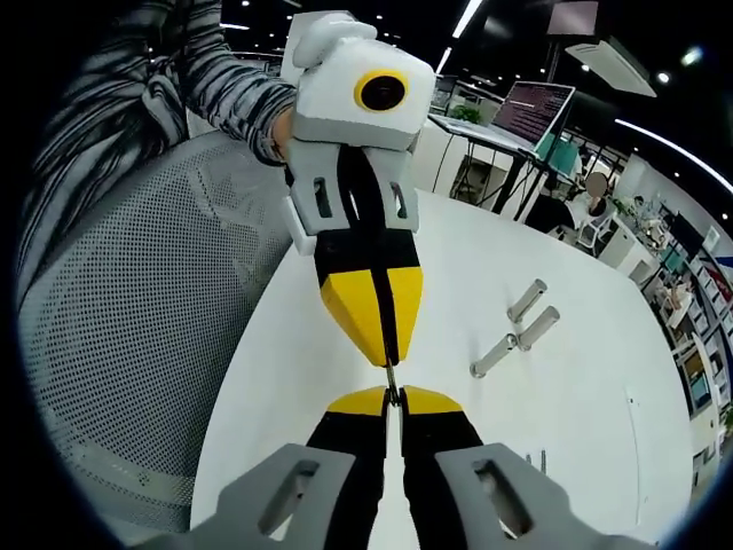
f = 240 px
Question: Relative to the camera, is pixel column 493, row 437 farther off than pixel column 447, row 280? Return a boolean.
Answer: False

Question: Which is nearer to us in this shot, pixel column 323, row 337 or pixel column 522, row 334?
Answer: Pixel column 323, row 337.

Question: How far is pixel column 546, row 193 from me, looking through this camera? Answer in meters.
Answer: 1.909 m.

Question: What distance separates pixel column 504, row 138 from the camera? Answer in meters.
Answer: 0.541 m.

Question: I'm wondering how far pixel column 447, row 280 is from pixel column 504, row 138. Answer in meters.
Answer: 0.529 m.

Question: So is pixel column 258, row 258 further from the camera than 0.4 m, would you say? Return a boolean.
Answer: False

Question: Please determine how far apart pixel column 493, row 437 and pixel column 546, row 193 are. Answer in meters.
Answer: 2.529 m.

